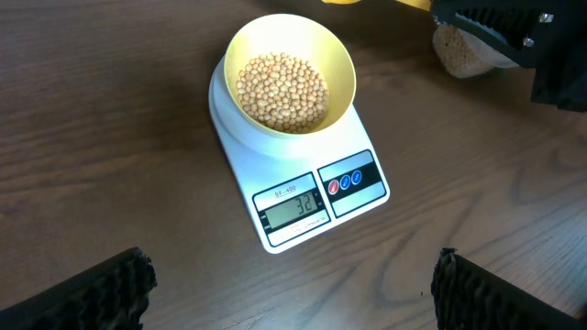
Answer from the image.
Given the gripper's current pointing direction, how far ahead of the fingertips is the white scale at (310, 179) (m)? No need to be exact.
0.20
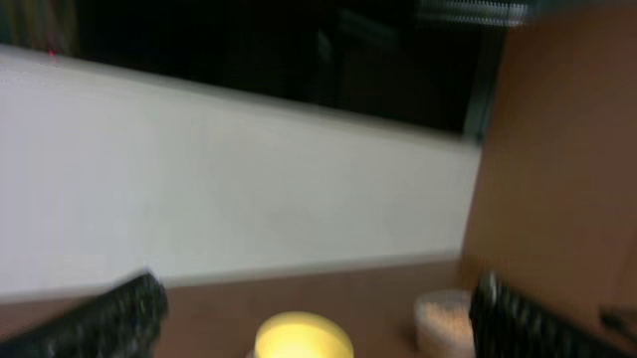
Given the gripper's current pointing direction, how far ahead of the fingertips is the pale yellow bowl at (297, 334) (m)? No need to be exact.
0.23
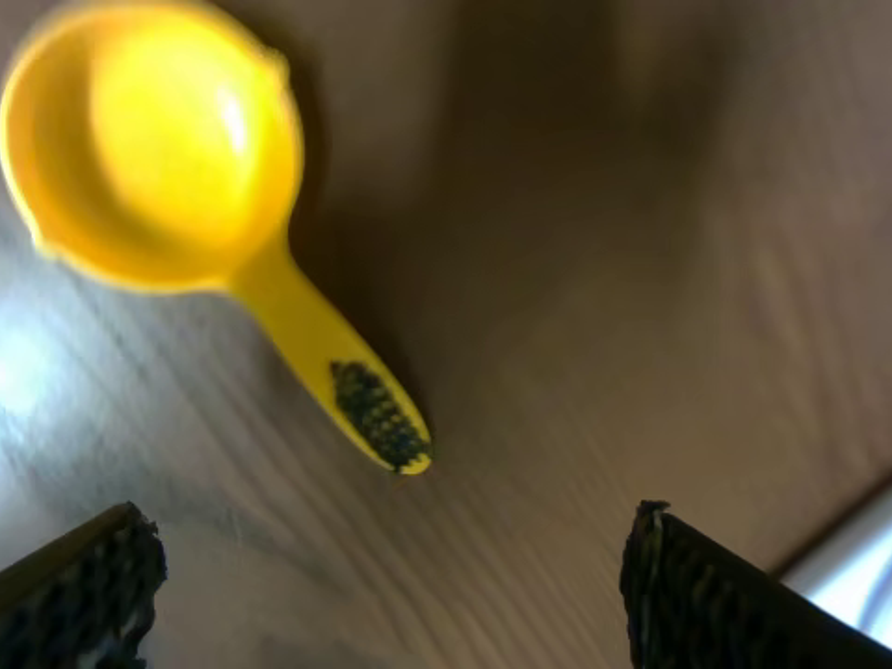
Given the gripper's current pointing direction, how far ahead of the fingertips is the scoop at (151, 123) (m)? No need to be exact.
0.11
